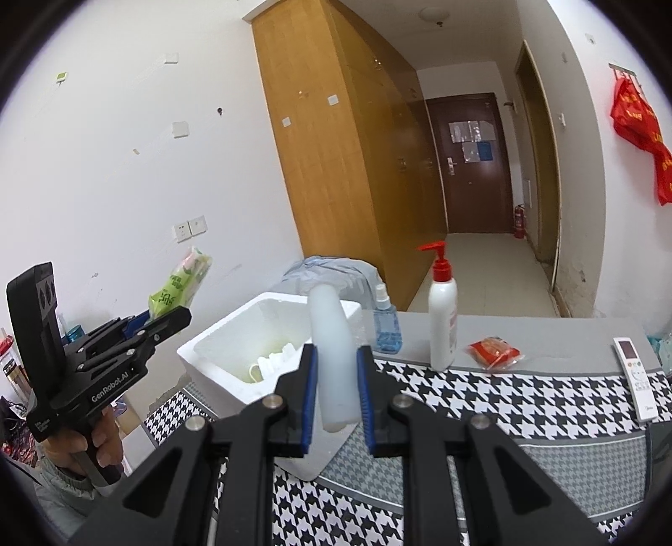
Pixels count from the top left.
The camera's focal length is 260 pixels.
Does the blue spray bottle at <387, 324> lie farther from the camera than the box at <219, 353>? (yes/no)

yes

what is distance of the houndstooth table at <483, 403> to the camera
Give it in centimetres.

approx. 28.7 cm

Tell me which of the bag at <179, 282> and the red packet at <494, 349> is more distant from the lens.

the red packet

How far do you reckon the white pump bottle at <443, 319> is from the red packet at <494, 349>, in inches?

approx. 4.5 in

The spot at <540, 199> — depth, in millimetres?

approx. 1826 mm

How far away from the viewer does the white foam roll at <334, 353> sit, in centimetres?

approx. 12.1 cm

